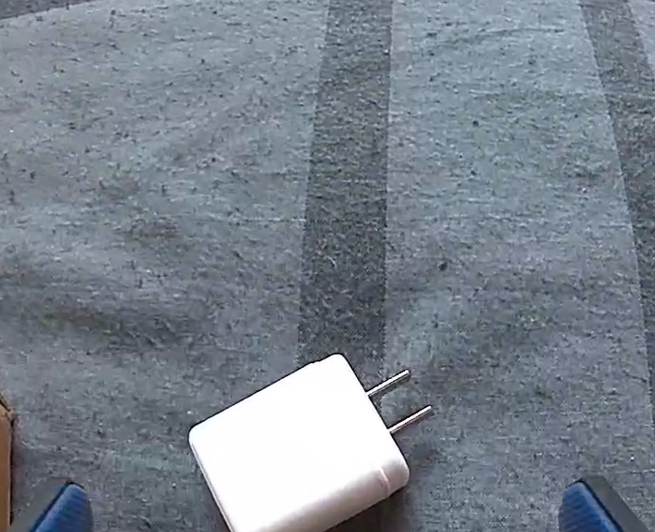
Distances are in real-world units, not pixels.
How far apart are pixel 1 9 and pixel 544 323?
31.9cm

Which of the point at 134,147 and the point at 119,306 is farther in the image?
the point at 134,147

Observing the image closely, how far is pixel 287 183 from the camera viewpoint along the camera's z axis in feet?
0.660

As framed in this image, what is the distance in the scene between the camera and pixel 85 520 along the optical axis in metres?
0.101

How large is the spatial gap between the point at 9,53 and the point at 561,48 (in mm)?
265

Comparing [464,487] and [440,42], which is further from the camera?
[440,42]

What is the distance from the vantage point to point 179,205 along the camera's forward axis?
0.200 metres

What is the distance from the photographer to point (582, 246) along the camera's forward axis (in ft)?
0.599

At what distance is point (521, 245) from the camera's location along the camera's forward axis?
184mm

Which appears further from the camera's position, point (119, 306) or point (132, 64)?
point (132, 64)

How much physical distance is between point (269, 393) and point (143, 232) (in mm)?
81

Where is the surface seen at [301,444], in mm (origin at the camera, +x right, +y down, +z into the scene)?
(-7, 47, 146)

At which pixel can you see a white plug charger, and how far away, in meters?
[299,459], 0.144 meters

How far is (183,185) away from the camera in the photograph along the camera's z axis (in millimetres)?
203

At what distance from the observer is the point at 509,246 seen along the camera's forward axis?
0.602ft

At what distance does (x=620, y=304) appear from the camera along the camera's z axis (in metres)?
0.174

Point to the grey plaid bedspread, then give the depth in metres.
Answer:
(433,92), 0.213 metres

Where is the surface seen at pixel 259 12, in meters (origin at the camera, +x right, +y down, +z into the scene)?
(-0.030, -0.115, 0.238)

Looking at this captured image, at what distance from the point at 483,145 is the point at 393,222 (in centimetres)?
4.7
